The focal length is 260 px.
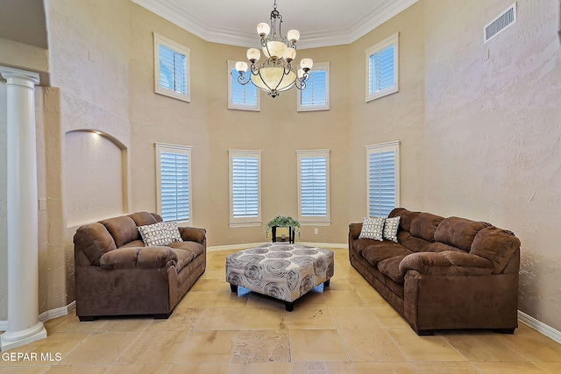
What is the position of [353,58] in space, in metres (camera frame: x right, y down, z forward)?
(1.63, -2.86, 5.74)

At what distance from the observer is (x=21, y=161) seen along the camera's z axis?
251 centimetres

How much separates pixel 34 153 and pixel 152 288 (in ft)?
6.01

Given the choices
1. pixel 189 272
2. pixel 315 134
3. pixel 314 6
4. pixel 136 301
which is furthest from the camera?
pixel 315 134

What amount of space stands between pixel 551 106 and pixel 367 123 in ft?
10.3

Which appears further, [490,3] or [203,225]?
[203,225]

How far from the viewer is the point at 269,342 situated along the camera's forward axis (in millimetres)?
2479

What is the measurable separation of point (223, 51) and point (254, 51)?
2805 millimetres

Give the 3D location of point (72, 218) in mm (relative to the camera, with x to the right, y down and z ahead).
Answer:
(-2653, 402, 3291)

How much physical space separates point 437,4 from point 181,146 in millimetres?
5131

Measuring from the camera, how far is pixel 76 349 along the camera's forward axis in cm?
239

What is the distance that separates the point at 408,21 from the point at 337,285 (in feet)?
16.0

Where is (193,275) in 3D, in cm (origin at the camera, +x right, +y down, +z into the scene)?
(-127, 129, 377)

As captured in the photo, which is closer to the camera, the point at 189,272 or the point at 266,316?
the point at 266,316

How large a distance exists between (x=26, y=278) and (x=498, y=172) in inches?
207

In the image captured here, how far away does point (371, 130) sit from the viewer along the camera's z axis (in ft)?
17.9

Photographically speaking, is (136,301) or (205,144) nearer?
(136,301)

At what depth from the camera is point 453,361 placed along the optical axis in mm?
2189

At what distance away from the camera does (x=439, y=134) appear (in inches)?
165

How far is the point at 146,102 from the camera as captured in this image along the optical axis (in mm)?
4738

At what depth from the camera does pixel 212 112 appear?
572 cm

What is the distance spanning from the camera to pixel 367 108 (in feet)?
18.1

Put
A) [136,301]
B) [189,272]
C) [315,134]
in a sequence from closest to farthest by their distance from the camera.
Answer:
[136,301], [189,272], [315,134]
